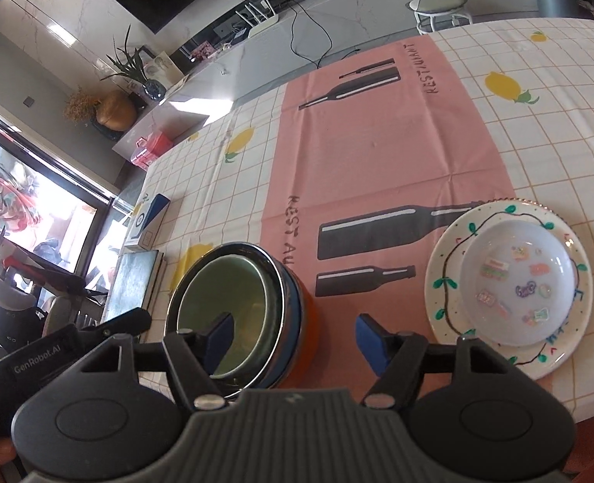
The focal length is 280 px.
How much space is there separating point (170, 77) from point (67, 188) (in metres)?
1.35

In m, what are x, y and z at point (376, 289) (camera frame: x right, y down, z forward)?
(0.071, 0.043, 0.252)

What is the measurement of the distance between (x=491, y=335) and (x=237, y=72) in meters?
1.74

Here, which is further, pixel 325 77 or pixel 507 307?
pixel 325 77

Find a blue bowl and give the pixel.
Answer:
(297, 318)

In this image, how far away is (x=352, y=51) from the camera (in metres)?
1.24

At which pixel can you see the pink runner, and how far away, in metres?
(378, 156), 0.321 metres

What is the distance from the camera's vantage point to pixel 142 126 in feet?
5.96

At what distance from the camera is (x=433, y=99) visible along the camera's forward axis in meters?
0.31

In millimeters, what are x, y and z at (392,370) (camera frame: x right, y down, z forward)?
(25, 34, 69)

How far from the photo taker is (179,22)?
52.10 inches

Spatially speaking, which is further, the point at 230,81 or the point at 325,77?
the point at 230,81

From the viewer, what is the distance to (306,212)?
338 millimetres

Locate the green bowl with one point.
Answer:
[227, 287]

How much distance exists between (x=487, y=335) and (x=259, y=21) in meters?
1.76

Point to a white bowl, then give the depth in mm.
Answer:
[513,283], 176 mm

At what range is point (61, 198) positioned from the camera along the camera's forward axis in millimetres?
2022

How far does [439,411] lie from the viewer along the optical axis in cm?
4.9

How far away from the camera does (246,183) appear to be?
43.2 cm

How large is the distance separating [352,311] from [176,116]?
196.9 centimetres

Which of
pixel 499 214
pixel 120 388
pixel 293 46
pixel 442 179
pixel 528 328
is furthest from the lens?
pixel 293 46
